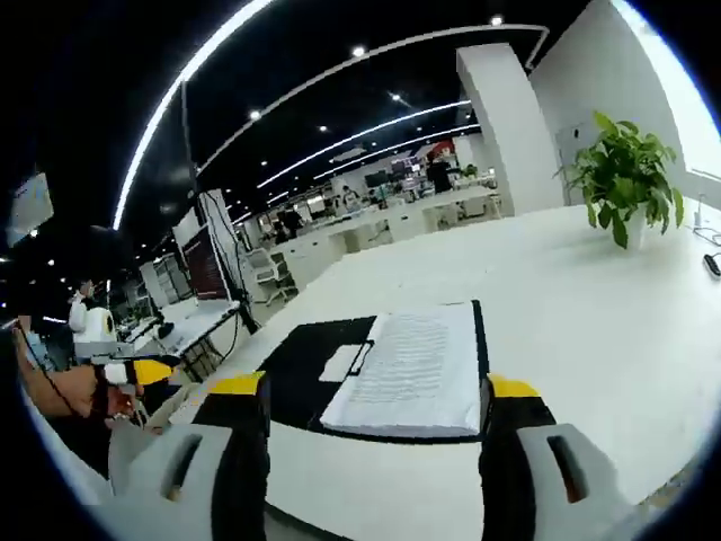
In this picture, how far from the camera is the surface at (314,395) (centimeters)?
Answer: 36.5 centimeters
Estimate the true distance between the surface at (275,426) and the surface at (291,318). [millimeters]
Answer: 450 millimeters
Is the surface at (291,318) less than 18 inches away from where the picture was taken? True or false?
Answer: false
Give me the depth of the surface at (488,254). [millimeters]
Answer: 685 millimeters
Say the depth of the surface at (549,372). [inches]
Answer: 9.3 inches
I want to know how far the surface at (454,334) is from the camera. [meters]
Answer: 0.387 meters
